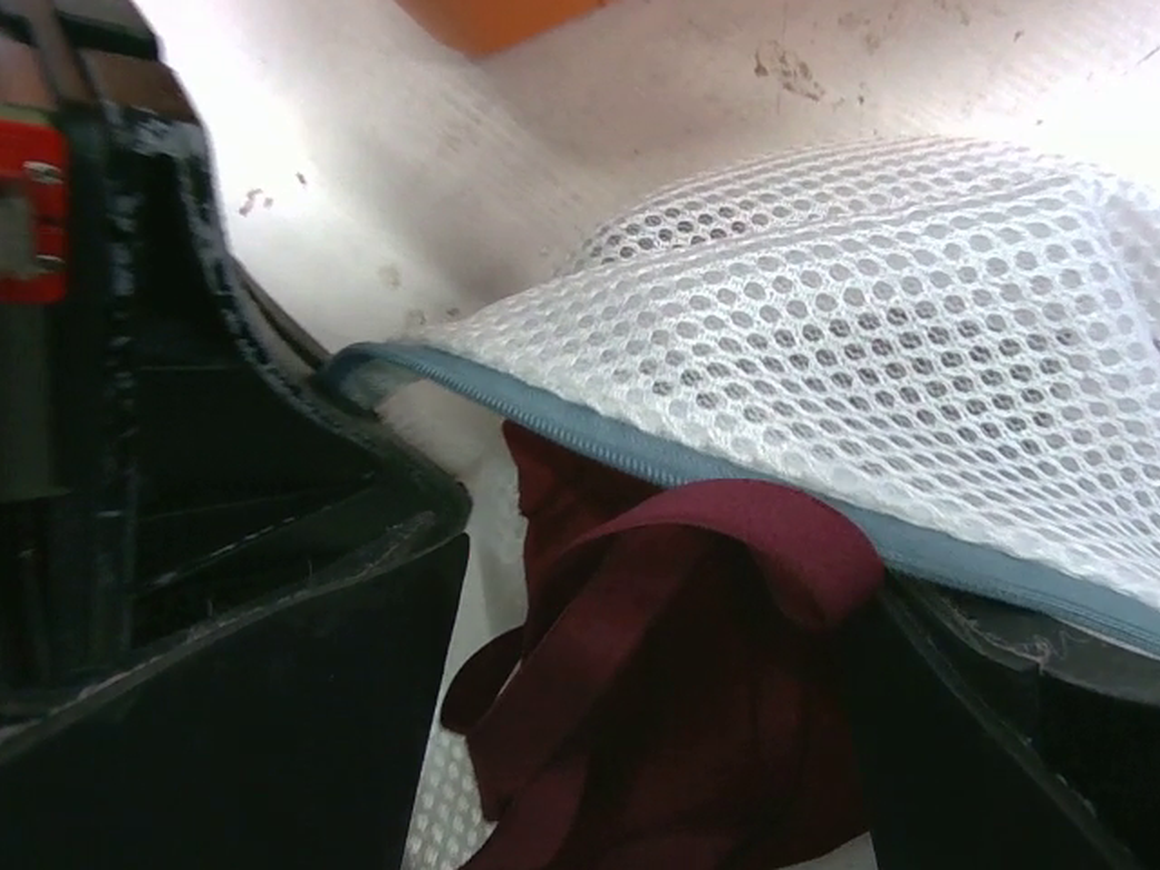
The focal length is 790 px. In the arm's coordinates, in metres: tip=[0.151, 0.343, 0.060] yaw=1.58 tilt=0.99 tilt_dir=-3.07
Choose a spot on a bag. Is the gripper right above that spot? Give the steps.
Bag: pixel (646, 715)
Going straight down, the gripper lands at: (638, 530)
Error right in the picture ~ 0.002 m
Error up in the picture ~ -0.034 m
Picture right, in the arm's axes = (cos(yaw), sin(yaw)) = (cos(1.58), sin(1.58)) = (-0.009, 1.000)
Picture up, in the arm's axes = (-sin(yaw), cos(yaw)) = (-1.000, -0.009)
Move = error right * picture right + error up * picture up = 0.002 * (-0.009, 1.000) + (-0.034) * (-1.000, -0.009) = (0.034, 0.002) m
Goal = tip + move = (0.151, 0.343) + (0.034, 0.002) = (0.185, 0.345) m
Length of the move = sqrt(0.034**2 + 0.002**2) = 0.034 m
Lined up (within 0.02 m)? 0.034 >= 0.02, so no
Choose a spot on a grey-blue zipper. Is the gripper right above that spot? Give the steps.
Grey-blue zipper: pixel (368, 370)
Going straight down, the gripper lands at: (638, 530)
Error right in the picture ~ -0.048 m
Error up in the picture ~ 0.028 m
Picture right, in the arm's axes = (cos(yaw), sin(yaw)) = (cos(1.58), sin(1.58)) = (-0.009, 1.000)
Picture up, in the arm's axes = (-sin(yaw), cos(yaw)) = (-1.000, -0.009)
Move = error right * picture right + error up * picture up = -0.048 * (-0.009, 1.000) + 0.028 * (-1.000, -0.009) = (-0.028, -0.048) m
Goal = tip + move = (0.151, 0.343) + (-0.028, -0.048) = (0.123, 0.295) m
Length of the move = sqrt((-0.028)**2 + (-0.048)**2) = 0.056 m
Lined up (within 0.02 m)? 0.056 >= 0.02, so no
